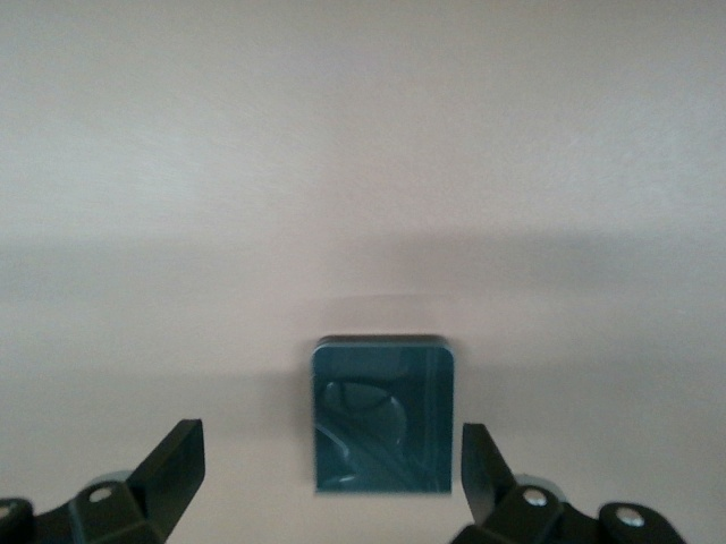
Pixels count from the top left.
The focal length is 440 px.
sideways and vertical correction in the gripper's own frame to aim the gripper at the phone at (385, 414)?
21mm right and 21mm down

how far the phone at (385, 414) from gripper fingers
about 71mm

